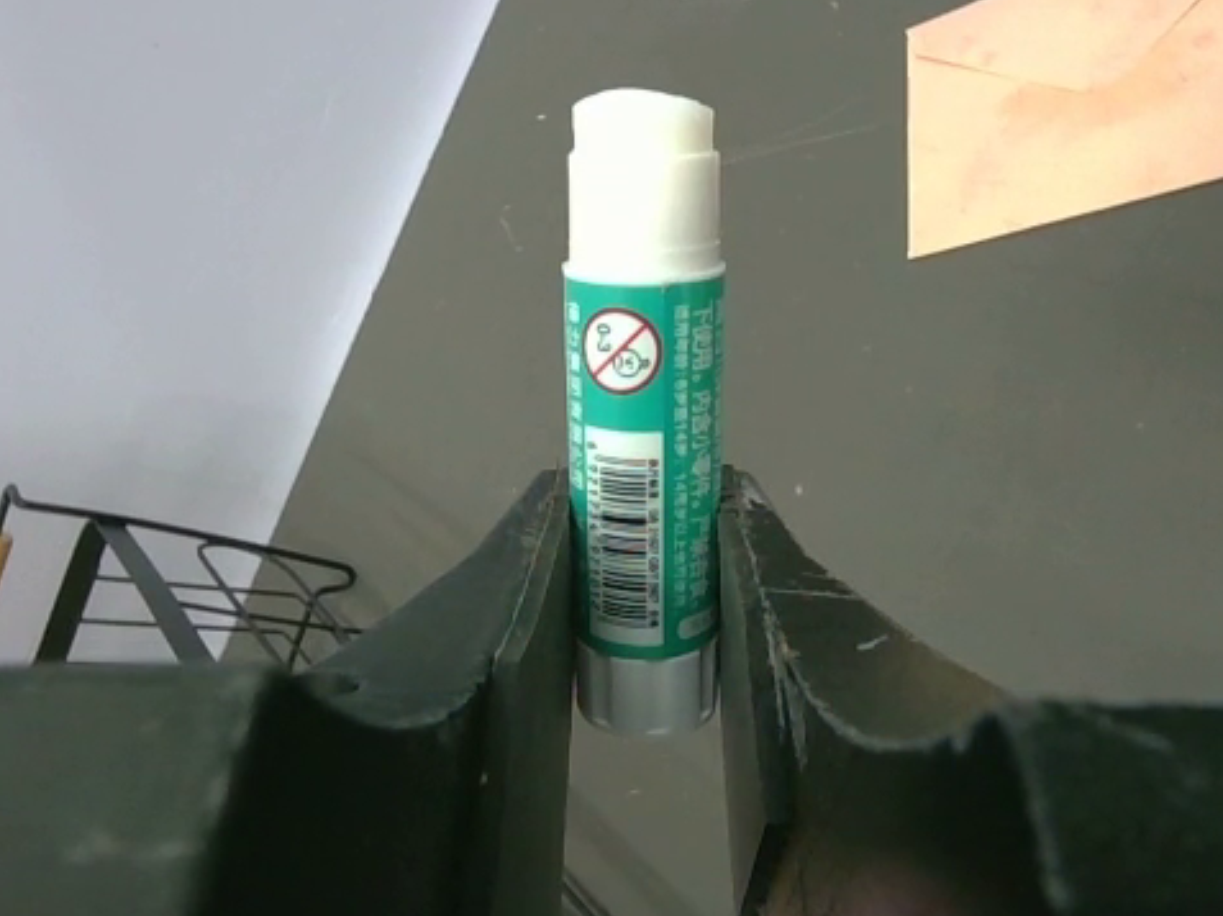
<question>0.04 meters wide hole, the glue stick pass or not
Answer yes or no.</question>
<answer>yes</answer>
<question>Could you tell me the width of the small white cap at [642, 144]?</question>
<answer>0.017 meters</answer>
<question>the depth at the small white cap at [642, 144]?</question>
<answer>0.111 meters</answer>
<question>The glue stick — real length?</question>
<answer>0.078 meters</answer>
